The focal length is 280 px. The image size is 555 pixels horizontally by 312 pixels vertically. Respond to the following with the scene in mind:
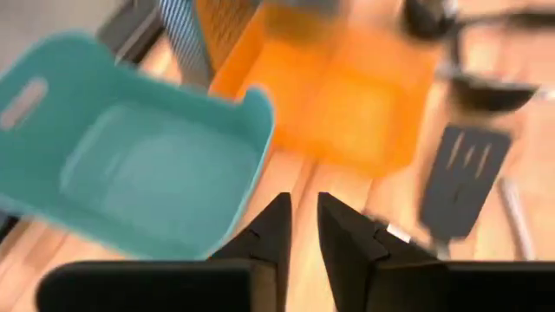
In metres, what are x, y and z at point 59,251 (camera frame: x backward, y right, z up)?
(-0.324, -0.257, -0.108)

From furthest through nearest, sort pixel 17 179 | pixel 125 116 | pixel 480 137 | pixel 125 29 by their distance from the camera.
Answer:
pixel 125 29 > pixel 125 116 > pixel 480 137 > pixel 17 179

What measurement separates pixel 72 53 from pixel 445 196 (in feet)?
1.560

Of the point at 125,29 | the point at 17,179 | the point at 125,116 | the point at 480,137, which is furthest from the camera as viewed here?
the point at 125,29

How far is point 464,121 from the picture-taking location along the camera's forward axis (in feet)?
1.339

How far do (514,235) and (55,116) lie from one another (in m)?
0.581

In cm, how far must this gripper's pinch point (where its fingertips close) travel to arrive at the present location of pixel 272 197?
24.9

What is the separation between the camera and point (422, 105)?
0.346 meters

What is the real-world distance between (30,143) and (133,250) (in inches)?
7.99

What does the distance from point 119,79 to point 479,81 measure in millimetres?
524

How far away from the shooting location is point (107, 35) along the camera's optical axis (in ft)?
1.475

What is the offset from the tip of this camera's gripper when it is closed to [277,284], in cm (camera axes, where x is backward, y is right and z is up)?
(4.4, -1.1, -1.1)

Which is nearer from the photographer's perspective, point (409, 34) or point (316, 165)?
point (316, 165)

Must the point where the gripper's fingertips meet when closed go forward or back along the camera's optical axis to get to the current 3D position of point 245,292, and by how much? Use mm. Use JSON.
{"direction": "back", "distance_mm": 73}

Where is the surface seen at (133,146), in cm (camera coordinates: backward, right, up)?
(-37.2, -19.5, 1.7)

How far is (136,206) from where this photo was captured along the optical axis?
1.122ft

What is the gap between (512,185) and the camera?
0.368 m

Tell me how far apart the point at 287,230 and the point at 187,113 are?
325 millimetres

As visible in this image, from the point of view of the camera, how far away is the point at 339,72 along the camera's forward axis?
1.428 ft

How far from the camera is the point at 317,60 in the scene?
44.2 centimetres

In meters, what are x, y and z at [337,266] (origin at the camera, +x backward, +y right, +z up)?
(-0.079, 0.016, -0.031)

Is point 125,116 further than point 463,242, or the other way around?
point 125,116

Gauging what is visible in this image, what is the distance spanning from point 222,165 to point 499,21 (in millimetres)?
530

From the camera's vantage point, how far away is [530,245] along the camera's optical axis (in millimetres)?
339

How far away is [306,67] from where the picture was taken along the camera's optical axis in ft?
1.435

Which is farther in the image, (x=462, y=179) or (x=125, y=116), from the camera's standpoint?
(x=125, y=116)

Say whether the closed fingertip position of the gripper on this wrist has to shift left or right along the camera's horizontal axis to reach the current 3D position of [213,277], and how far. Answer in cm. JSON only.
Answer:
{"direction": "left", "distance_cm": 1.8}
